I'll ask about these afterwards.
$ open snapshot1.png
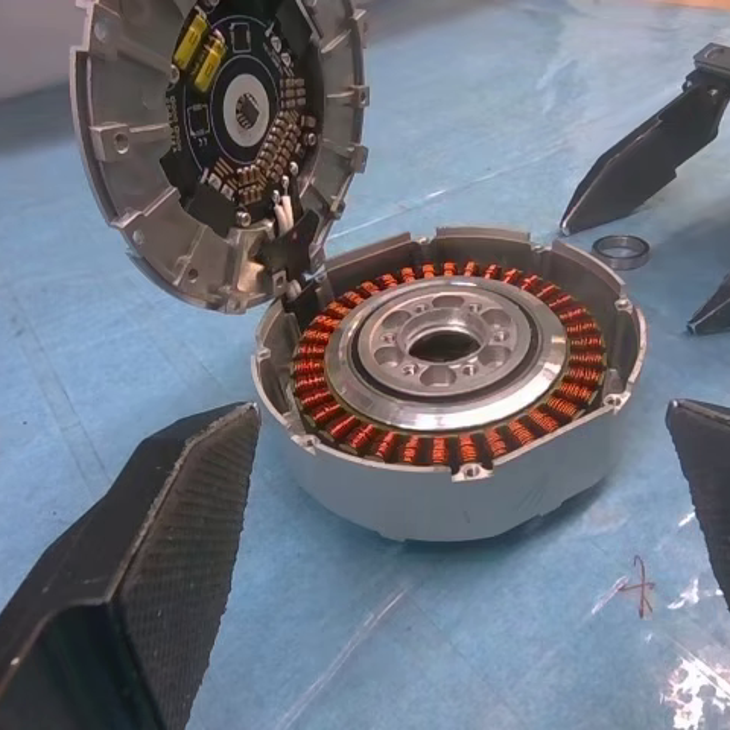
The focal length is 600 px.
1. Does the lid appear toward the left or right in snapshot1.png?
left
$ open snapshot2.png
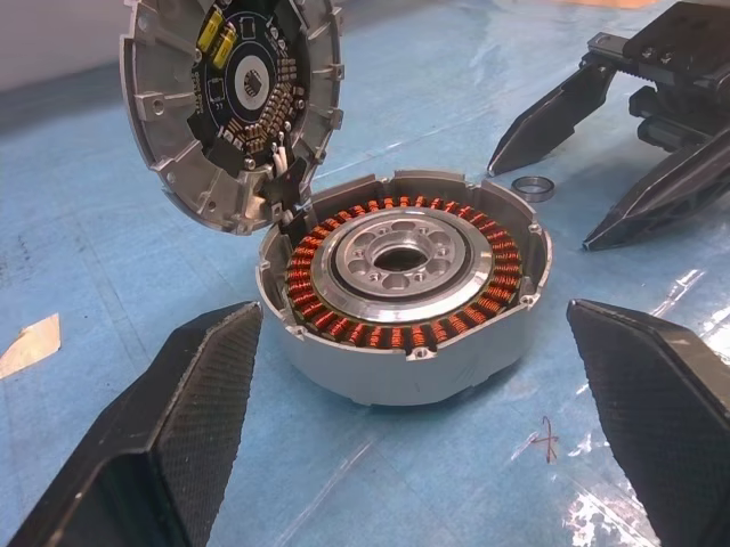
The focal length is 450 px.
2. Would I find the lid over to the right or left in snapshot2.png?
left
